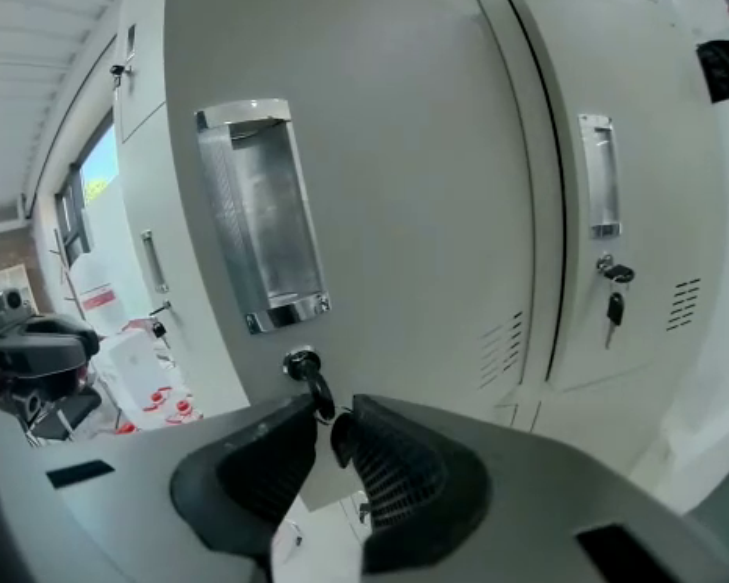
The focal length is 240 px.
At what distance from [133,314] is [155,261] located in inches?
90.95

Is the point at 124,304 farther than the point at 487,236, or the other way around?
the point at 124,304

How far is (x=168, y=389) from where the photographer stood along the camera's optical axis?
1080mm

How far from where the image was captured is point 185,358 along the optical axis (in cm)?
36.6

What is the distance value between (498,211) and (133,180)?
51.6 centimetres

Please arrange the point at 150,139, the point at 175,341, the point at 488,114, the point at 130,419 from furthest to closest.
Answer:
the point at 130,419, the point at 175,341, the point at 150,139, the point at 488,114

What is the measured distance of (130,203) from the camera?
0.278 metres

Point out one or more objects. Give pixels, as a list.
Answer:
- locker door (424,139)
- key (305,380)
- recessed handle (265,219)

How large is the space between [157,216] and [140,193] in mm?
65

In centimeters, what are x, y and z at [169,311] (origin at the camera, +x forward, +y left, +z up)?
(33.3, 33.9, -4.1)

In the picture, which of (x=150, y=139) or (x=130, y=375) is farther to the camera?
(x=130, y=375)

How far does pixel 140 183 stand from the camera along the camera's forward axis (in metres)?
0.261

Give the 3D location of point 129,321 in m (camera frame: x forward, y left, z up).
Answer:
(1.004, 1.388, -0.205)

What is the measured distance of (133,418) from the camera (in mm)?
877

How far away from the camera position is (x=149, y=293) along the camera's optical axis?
1.094ft

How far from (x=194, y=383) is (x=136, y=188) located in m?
0.386

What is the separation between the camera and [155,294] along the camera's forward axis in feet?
1.082

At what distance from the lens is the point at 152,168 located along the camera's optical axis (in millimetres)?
248
